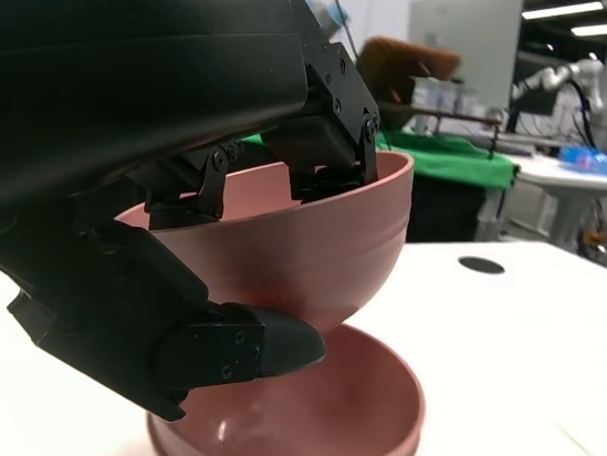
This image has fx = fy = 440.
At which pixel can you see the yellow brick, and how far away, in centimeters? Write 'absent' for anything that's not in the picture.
absent
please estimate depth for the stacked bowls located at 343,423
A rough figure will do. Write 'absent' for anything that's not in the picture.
23 cm.
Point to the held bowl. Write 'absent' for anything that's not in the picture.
321,257
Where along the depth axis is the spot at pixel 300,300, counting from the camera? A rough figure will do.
14 cm.
